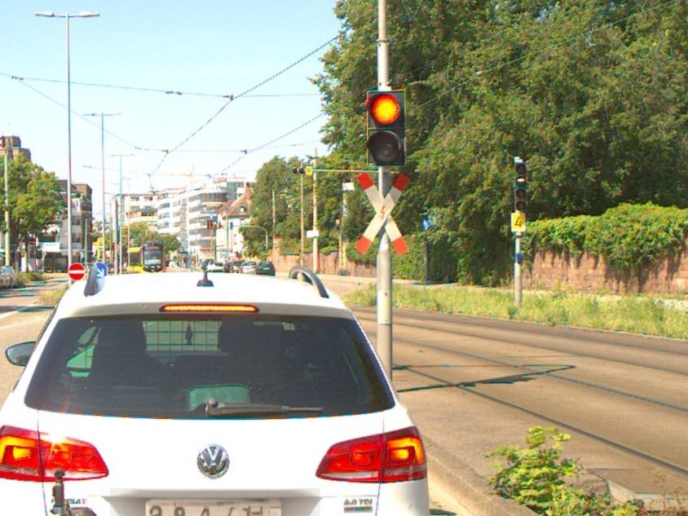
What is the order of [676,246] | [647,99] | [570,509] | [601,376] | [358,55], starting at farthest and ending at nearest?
1. [358,55]
2. [647,99]
3. [676,246]
4. [601,376]
5. [570,509]

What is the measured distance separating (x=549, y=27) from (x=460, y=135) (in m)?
5.54

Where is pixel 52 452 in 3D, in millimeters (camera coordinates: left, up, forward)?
(1043, -666, 4643)

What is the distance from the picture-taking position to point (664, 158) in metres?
57.3

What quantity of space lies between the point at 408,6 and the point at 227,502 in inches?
2050

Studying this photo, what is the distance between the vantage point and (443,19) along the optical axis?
59.0 meters

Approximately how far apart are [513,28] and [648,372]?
37.0 meters

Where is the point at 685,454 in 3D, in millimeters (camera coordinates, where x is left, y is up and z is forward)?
(-2348, -1302, 9513)

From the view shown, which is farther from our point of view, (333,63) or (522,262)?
(333,63)

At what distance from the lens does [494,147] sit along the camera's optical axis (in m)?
53.2

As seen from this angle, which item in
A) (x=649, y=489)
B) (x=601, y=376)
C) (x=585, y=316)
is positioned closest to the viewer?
(x=649, y=489)

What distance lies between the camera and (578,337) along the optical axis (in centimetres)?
2295

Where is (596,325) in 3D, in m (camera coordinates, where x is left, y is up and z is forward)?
(-4.65, -1.20, 25.27)

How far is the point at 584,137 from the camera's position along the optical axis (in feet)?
171

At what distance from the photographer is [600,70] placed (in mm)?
51975

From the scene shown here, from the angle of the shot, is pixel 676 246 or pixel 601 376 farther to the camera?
pixel 676 246

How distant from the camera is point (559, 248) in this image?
160ft

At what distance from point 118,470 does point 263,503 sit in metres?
0.55

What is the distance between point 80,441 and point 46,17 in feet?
148

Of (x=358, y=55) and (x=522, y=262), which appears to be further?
(x=358, y=55)

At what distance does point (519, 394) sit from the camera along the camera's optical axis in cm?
1354

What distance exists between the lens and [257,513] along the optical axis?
448 cm

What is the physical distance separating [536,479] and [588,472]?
0.51 meters
